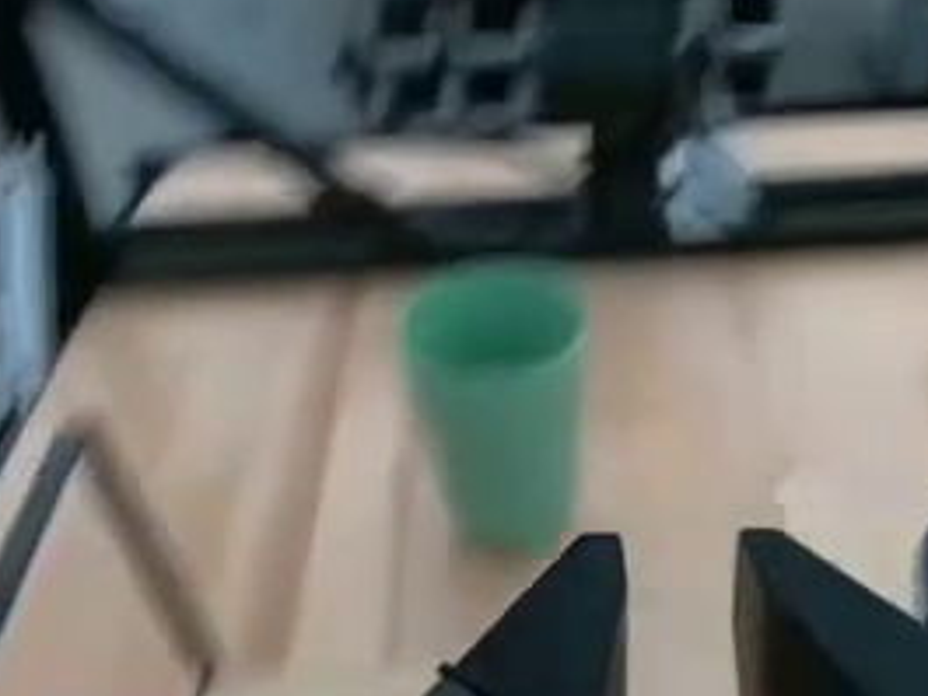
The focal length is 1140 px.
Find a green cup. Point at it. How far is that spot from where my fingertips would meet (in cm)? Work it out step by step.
Where the fingertips would meet: pixel (675, 576), depth ≈ 10.9 cm
Green cup: pixel (495, 313), depth ≈ 53.1 cm
Ahead = object depth - fingertip depth = 53.1 - 10.9 = 42.2 cm
Right of the fingertips ≈ -4.3 cm
Down from the fingertips ≈ -5.1 cm
Straight-line distance = √(ahead² + right² + down²) = √(42.2² + (-4.3)² + (-5.1)²) = 42.7 cm
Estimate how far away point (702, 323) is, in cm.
69.1
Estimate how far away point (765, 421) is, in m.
0.618
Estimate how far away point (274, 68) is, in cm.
291.1
